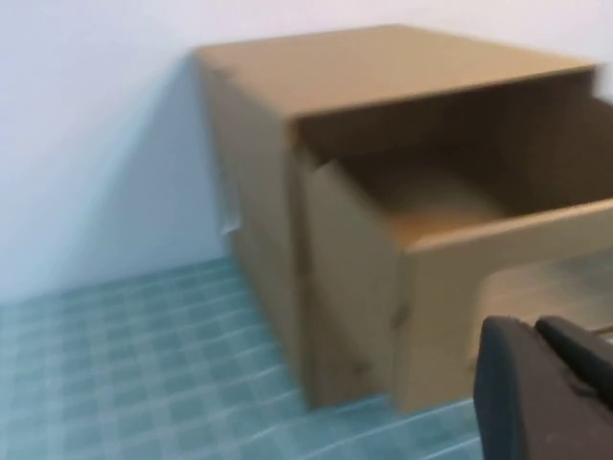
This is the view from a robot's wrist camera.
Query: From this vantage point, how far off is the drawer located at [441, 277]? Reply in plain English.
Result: The drawer located at [441, 277] sits about 0.315 metres away.
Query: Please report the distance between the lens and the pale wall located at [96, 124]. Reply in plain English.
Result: It's roughly 0.683 metres from the lens.
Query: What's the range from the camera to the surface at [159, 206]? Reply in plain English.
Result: It's 0.753 metres away.
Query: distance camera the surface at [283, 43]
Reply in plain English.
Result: Roughly 0.682 metres from the viewpoint.
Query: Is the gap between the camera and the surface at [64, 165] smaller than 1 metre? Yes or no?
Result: Yes.
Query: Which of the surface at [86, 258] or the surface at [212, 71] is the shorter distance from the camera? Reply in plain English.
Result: the surface at [212, 71]
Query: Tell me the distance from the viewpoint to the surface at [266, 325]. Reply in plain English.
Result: Roughly 0.660 metres from the viewpoint.
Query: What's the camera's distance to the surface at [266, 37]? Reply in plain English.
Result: The surface at [266, 37] sits about 0.703 metres away.
